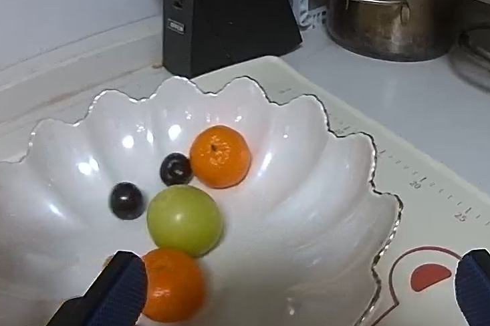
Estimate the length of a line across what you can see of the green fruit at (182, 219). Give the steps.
True size ≈ 5.2 cm
Edge pixels: (146, 209), (223, 230)
Apparent size = √((223 − 146)² + (230 − 209)²) = 80 px
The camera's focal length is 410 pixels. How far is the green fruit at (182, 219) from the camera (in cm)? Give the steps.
Distance from the camera = focal length × true size / apparent size = 410 × 5.2 / 80 = 26.6 cm
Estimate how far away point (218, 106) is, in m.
0.34
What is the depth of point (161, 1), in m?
0.52
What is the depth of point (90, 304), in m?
0.08
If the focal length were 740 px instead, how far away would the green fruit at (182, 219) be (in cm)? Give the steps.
Distance from the camera = focal length × true size / apparent size = 740 × 5.2 / 80 = 48.1 cm
